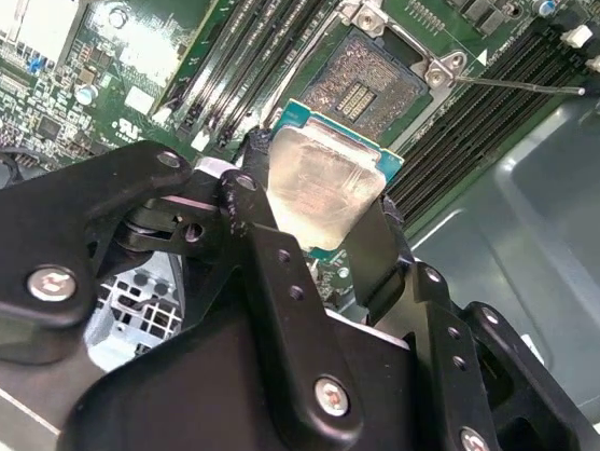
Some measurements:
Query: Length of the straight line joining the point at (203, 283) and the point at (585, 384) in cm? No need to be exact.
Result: about 14 centimetres
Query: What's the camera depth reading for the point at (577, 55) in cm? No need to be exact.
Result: about 20 centimetres
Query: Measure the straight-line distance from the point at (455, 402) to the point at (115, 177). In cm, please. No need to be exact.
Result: about 8 centimetres
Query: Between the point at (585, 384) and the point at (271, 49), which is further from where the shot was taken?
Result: the point at (271, 49)
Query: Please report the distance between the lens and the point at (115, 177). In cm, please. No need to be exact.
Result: about 9 centimetres
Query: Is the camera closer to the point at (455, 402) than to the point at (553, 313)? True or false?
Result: true
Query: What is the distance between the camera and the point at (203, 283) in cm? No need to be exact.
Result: about 10 centimetres
